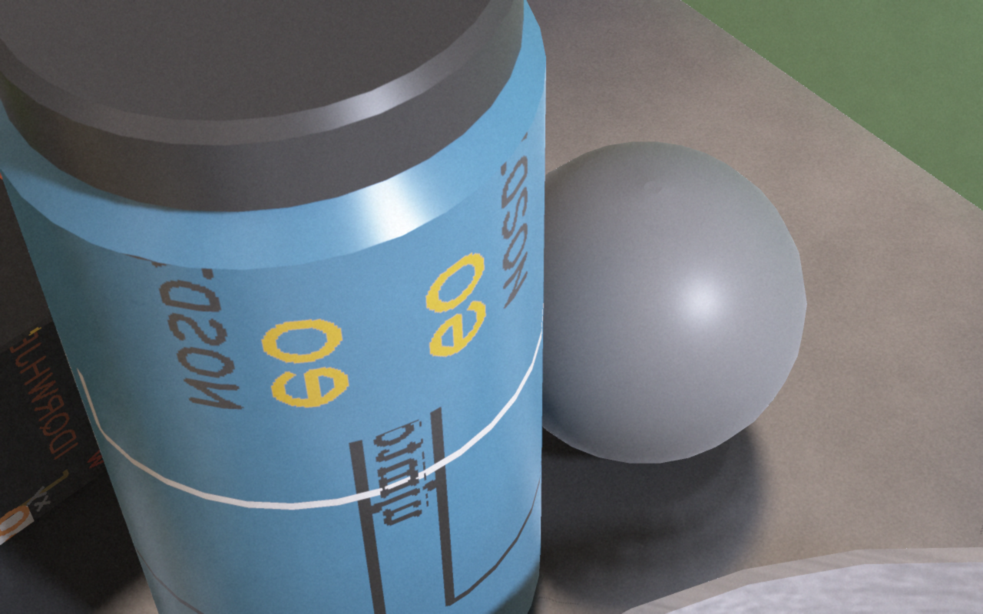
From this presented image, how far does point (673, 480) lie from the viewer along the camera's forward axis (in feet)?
1.08

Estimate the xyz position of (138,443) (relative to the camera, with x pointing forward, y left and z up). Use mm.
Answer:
(228, 53, -20)

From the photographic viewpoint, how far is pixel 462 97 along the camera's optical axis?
190 mm

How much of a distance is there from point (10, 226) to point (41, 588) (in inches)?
2.94

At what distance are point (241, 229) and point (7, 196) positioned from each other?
146mm

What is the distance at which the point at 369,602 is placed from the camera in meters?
0.25

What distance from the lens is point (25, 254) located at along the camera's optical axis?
30.5 centimetres

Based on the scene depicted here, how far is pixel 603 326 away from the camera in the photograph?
0.29 meters

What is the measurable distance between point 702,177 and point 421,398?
10.1 cm

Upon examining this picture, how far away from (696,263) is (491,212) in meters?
0.09

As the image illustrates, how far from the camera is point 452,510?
0.24m

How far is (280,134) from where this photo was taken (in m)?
0.18

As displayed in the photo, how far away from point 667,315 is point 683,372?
0.01m

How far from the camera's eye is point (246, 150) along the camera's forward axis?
178 millimetres

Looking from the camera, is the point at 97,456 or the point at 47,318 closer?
the point at 47,318

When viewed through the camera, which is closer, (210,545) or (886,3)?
(210,545)

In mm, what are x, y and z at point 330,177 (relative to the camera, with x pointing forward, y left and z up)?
(184, 19, 16)

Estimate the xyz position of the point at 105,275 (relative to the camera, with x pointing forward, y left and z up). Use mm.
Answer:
(197, 50, 4)

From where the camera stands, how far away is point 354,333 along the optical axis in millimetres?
202

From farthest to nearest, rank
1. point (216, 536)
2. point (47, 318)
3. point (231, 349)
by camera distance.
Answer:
1. point (47, 318)
2. point (216, 536)
3. point (231, 349)

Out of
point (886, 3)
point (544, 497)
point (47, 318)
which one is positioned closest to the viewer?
point (47, 318)

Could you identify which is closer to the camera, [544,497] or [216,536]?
[216,536]

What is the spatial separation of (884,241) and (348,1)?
216 millimetres
